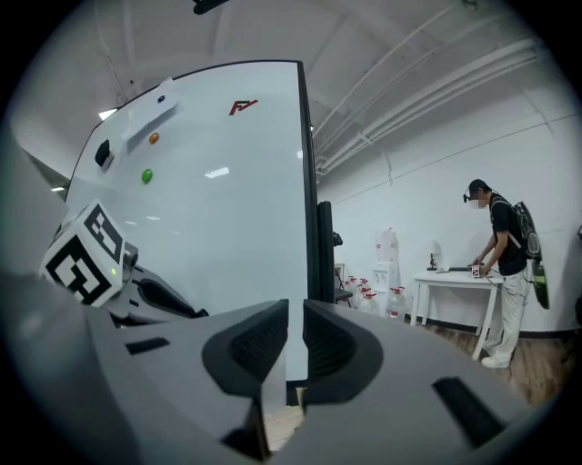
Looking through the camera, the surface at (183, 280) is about 19.0 cm away.
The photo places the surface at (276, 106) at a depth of 25.2 cm.
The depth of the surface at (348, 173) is 295.5 cm.
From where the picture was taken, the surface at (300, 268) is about 21.0 cm away.
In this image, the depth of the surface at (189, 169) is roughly 21.5 cm.
